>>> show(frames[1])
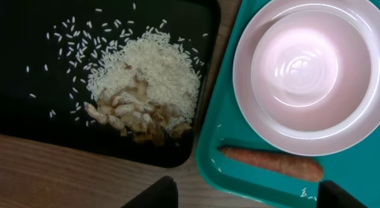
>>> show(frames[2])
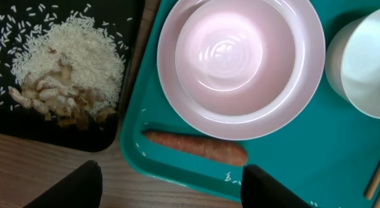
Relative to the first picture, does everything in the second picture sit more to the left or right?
left
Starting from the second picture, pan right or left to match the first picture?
left
